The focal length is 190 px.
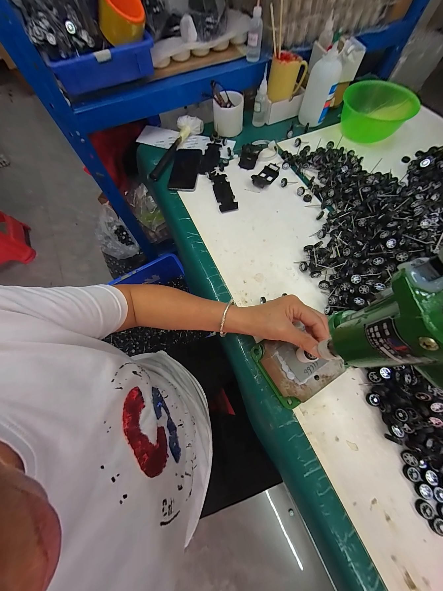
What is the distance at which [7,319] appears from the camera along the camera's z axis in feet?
0.583

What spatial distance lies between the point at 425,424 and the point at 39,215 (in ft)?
7.987

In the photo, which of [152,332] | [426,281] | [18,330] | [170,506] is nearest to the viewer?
[426,281]

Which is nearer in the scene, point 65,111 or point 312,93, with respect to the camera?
point 65,111

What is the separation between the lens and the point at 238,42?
56.7 cm

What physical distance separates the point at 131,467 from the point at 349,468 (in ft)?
1.059

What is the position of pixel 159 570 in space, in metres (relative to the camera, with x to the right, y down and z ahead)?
(-0.051, 0.226, 0.159)

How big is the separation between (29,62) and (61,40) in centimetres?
9.8

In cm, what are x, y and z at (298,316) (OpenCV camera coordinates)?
(10.6, 2.9, 26.8)

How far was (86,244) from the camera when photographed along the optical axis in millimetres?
1432

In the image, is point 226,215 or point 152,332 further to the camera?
point 152,332

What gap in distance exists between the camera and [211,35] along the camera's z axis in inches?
21.25

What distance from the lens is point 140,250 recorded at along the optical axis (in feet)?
3.731

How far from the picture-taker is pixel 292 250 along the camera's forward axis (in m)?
0.449

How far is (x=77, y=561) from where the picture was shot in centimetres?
13.0

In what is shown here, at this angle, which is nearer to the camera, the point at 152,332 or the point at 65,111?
the point at 65,111

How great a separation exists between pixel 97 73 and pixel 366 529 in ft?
3.307

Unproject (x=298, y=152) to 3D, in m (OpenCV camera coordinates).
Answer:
(0.222, -0.411, 0.558)

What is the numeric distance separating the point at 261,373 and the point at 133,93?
774mm

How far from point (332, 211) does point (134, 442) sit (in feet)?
1.922

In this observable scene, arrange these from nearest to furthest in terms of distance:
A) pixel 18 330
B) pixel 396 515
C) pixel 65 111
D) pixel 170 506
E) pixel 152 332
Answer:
pixel 18 330 → pixel 170 506 → pixel 396 515 → pixel 65 111 → pixel 152 332

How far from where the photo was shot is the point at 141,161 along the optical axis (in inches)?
25.97

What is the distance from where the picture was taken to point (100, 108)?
0.509 metres
